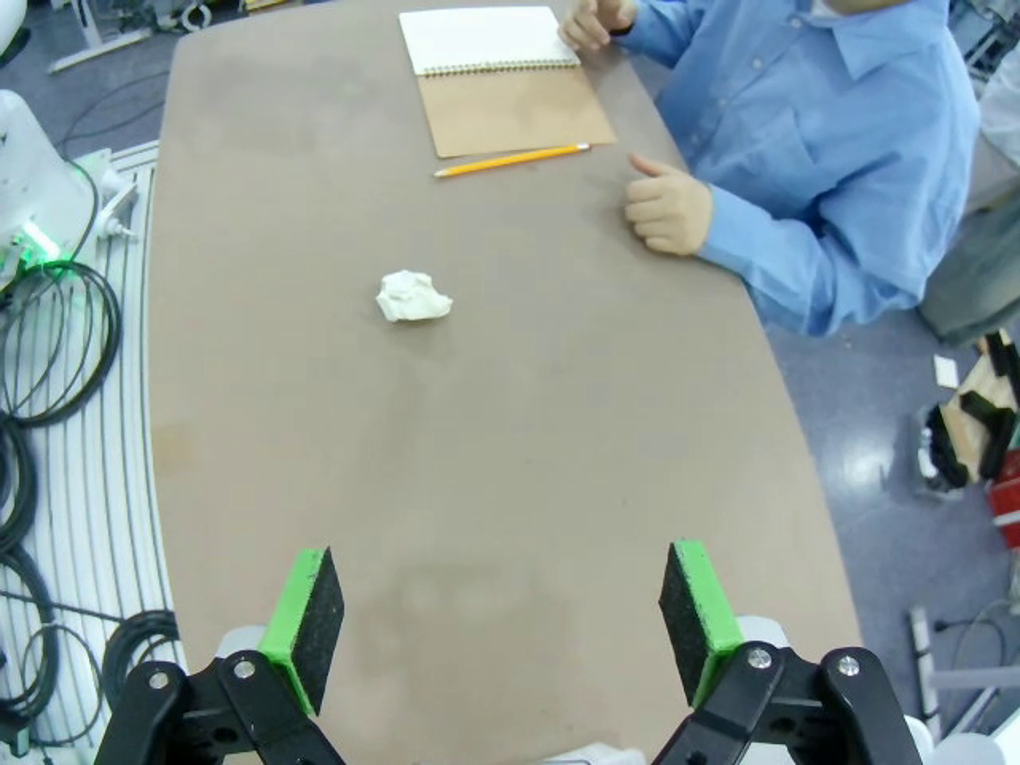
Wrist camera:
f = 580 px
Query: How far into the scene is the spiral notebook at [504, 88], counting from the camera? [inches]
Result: Roughly 24.3in.
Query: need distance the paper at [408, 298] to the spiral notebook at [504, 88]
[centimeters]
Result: It comes to 31.3cm.
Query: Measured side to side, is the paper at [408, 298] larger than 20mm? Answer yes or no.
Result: yes
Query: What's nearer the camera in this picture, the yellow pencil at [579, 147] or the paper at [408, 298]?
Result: The paper is closest.
